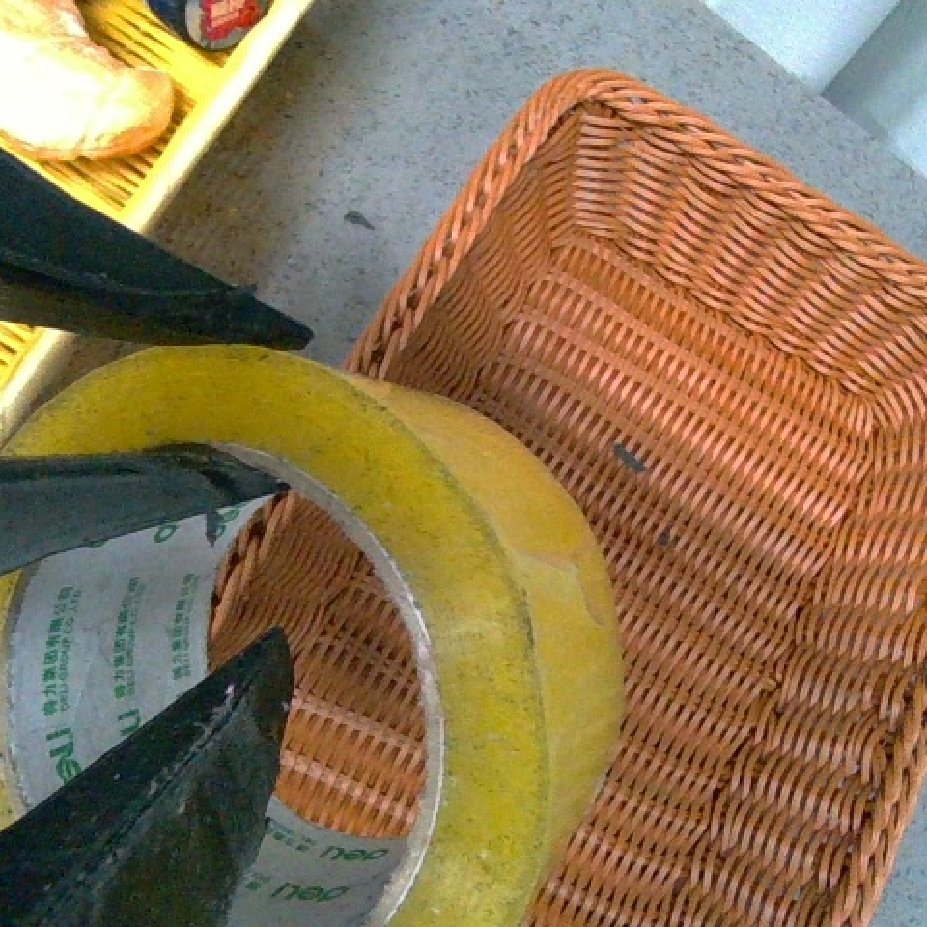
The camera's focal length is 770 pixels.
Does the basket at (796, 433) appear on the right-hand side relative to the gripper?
yes
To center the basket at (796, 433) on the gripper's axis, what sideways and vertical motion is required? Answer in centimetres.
right by 10.9 cm, down by 8.5 cm
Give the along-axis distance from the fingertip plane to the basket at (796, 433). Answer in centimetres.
around 22.7 cm
